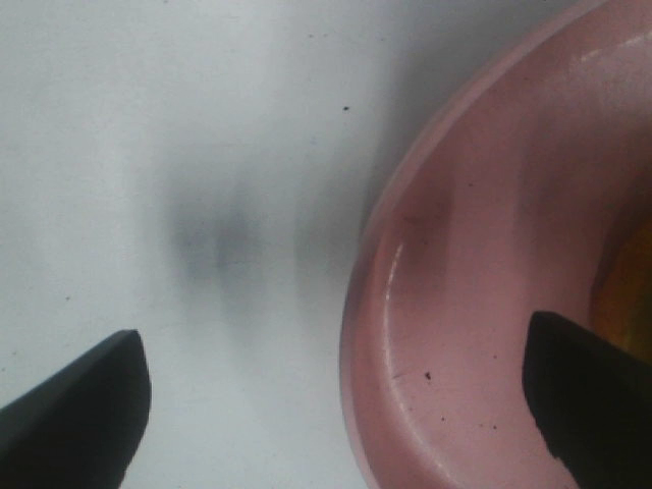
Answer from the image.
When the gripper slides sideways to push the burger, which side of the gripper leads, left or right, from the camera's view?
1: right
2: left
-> 1: right
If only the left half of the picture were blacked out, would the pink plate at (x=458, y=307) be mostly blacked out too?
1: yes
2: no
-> 2: no
